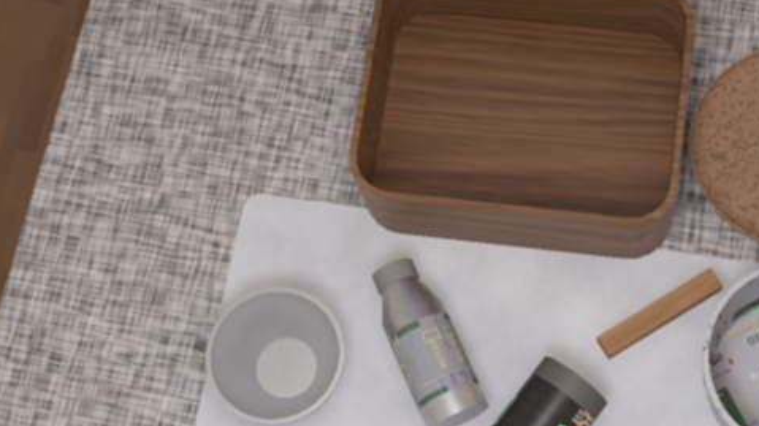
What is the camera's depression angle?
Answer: approx. 71°
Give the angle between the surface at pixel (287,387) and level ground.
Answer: approx. 0°
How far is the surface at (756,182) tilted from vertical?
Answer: approx. 90°
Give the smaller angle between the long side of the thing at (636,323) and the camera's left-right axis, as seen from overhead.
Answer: approx. 30°
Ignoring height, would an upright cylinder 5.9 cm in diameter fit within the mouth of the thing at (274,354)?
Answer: yes
